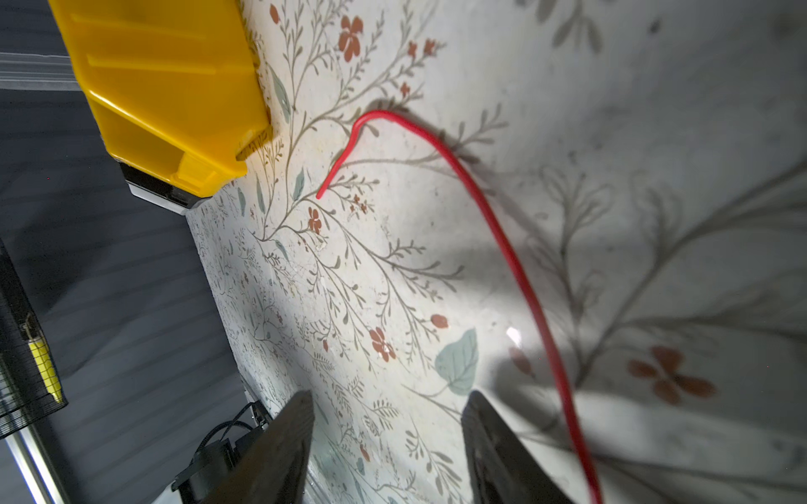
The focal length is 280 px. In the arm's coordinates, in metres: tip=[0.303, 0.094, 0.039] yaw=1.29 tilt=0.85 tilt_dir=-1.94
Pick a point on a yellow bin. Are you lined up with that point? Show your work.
Yellow bin: at (161, 56)
Where the gripper would land if lowered straight down: (442, 359)
Offset right in the image ≈ -0.133 m
Offset up in the image ≈ 0.108 m
Image right, in the arm's axes = (cos(yaw), sin(yaw)) = (cos(1.29), sin(1.29)) = (0.277, 0.961)
Image up, in the arm's axes = (-sin(yaw), cos(yaw)) = (-0.961, 0.277)
Move = offset right · image right + offset up · image up = -0.133 · (0.277, 0.961) + 0.108 · (-0.961, 0.277) = (-0.141, -0.098) m
Goal = tip + move = (0.303, 0.094) + (-0.141, -0.098) = (0.162, -0.004) m
Length of the move = √((-0.141)² + (-0.098)²) = 0.172 m
Lined up (within 0.02 m)? 0.172 ≥ 0.02, so no
